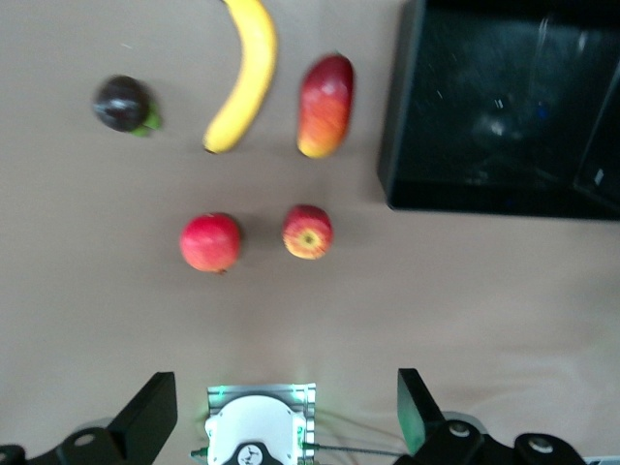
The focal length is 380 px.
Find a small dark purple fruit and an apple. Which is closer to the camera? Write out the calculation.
Small dark purple fruit: pixel (121, 106), depth ≈ 41.4 cm
Apple: pixel (306, 230), depth ≈ 48.3 cm
Depths: 41.4 < 48.3
Answer: small dark purple fruit
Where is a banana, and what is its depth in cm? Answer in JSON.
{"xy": [239, 108], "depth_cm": 44.5}
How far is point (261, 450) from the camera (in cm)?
61.0
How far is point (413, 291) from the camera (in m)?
0.616
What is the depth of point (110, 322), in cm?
60.0
